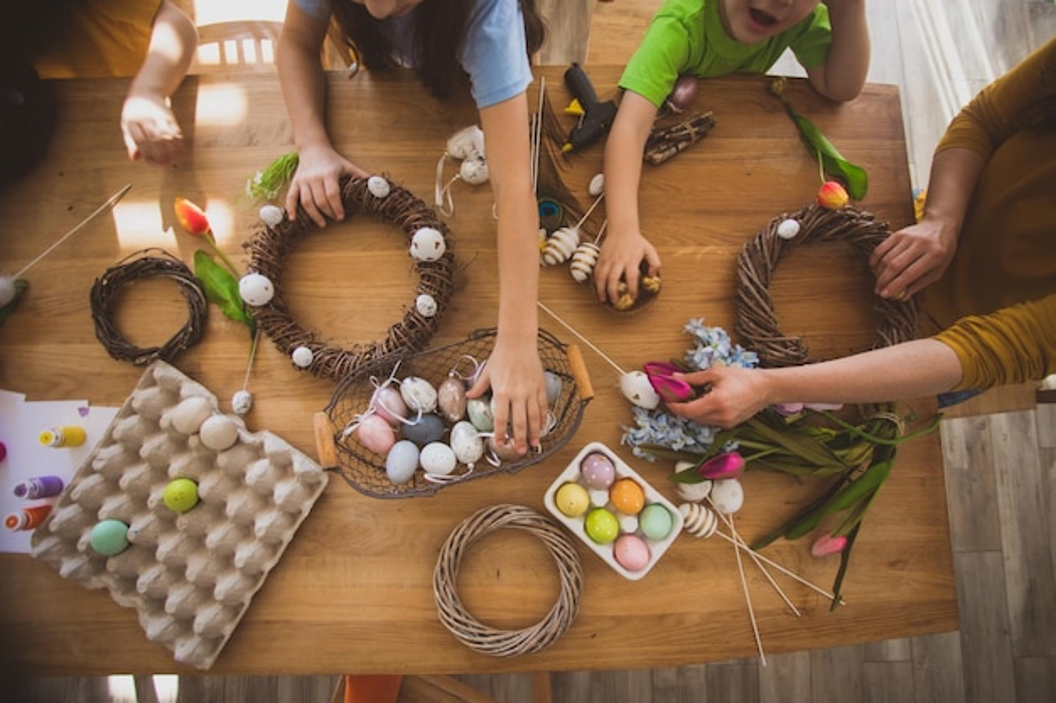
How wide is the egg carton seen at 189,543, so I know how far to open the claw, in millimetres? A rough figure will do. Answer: 296 mm
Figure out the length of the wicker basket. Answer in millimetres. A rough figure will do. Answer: 373 mm
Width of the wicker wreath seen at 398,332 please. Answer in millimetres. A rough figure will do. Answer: 282 mm
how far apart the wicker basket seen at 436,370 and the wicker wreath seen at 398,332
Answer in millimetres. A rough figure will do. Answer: 76 mm
